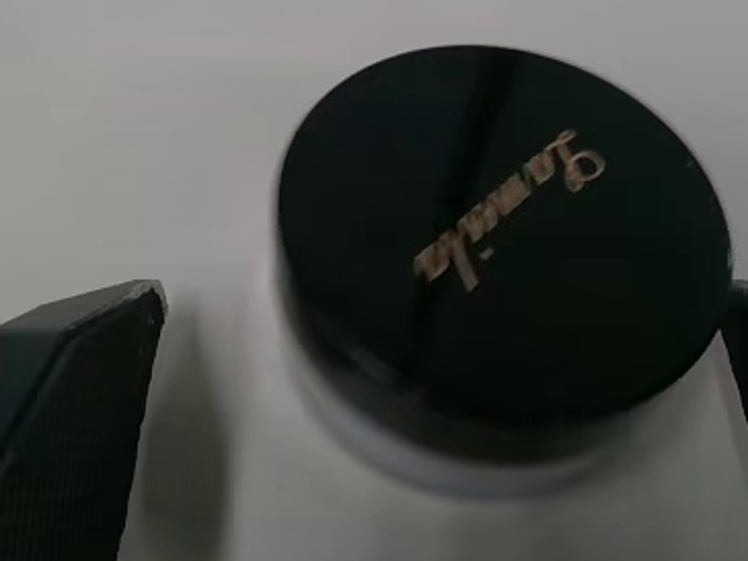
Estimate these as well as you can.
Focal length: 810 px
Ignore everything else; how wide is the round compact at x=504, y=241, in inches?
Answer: 2.0 in.
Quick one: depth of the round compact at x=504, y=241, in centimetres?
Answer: 8.9 cm.
